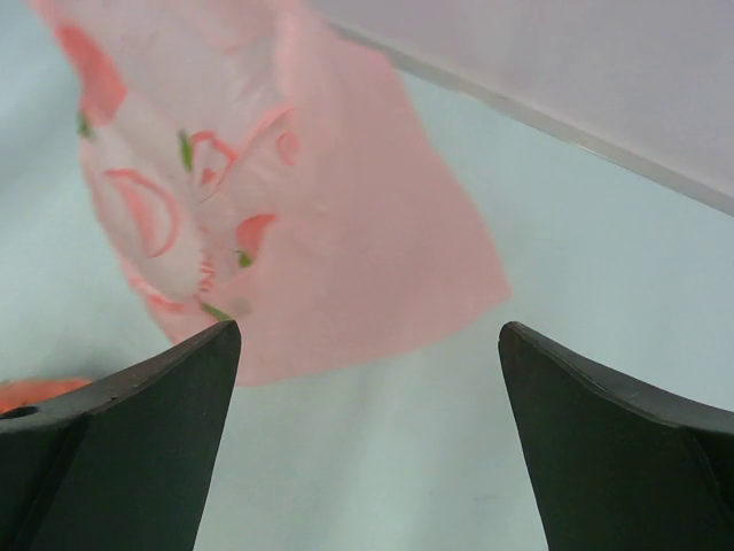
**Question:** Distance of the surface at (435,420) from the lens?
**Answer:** ~41.9 cm

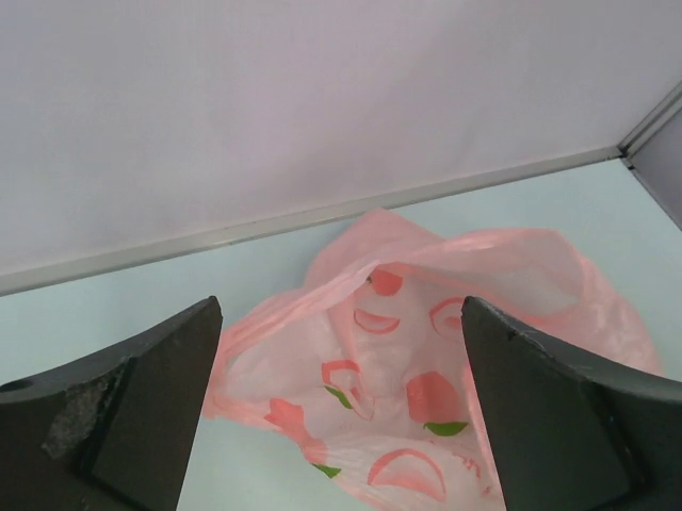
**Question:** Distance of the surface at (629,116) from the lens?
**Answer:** ~69.3 cm

